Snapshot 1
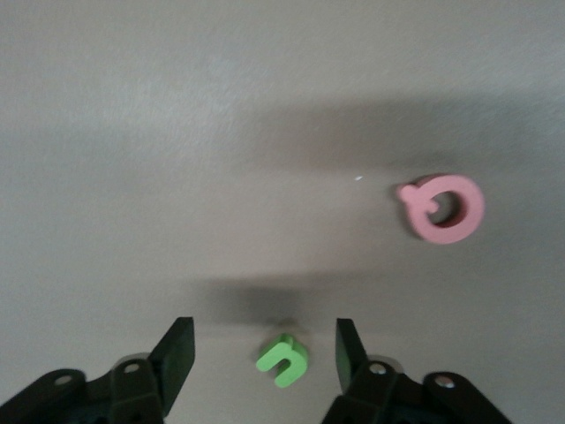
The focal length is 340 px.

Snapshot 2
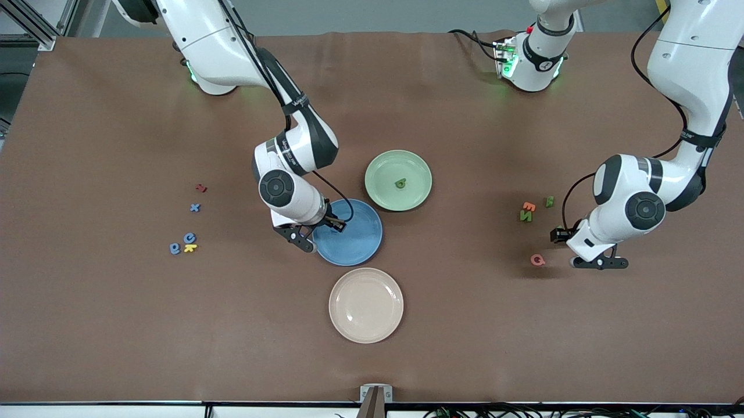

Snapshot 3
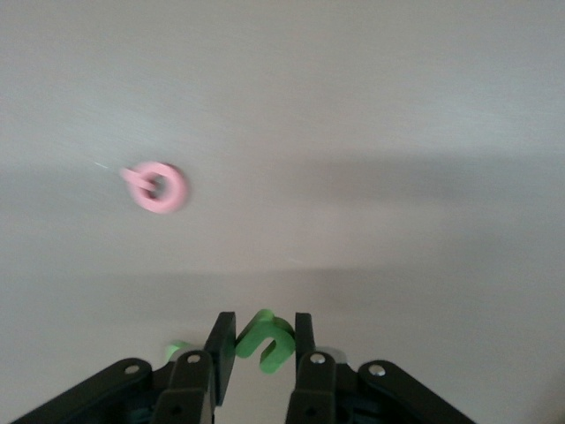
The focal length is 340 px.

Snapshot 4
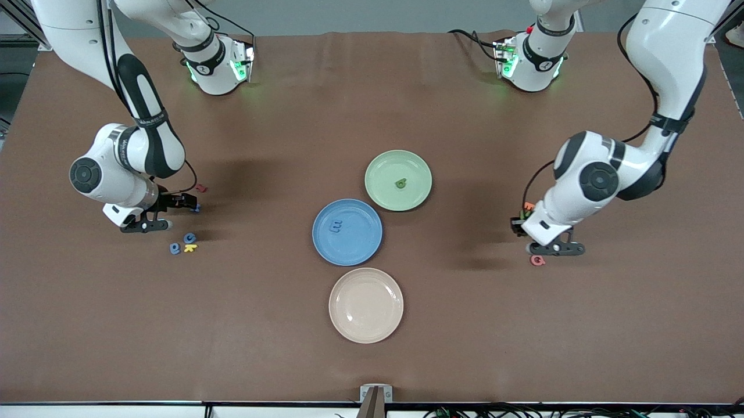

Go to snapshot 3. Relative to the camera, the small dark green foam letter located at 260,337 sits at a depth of 0.153 m.
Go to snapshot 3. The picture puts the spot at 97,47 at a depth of 0.216 m.
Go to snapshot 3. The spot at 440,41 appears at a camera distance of 0.215 m.
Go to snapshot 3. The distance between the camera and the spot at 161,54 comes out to 0.216 m.
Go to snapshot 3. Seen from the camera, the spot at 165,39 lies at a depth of 0.215 m.
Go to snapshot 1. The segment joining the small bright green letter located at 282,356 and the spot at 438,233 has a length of 0.103 m.
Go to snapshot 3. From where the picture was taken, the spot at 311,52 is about 0.216 m away.
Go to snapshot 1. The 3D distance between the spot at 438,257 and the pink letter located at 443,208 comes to 0.026 m.
